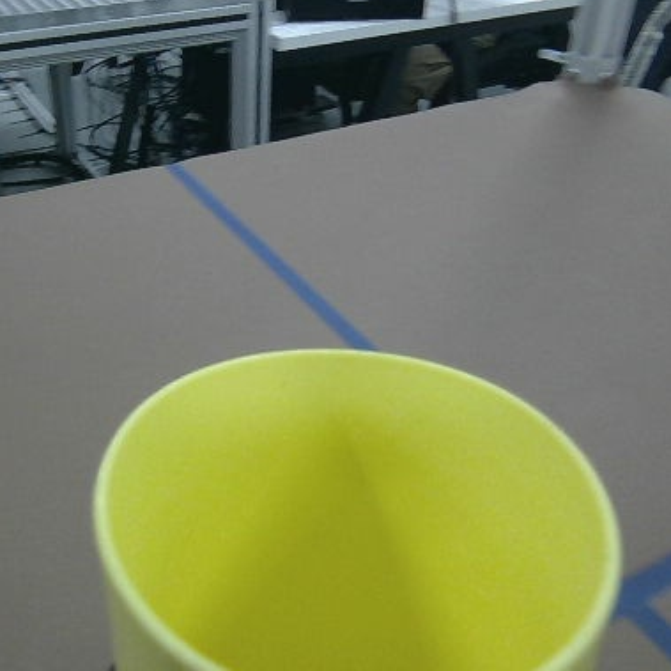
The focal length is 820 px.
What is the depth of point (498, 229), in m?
0.49
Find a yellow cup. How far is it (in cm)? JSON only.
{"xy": [255, 528], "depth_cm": 15.6}
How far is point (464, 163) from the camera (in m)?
0.57
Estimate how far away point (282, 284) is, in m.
0.44
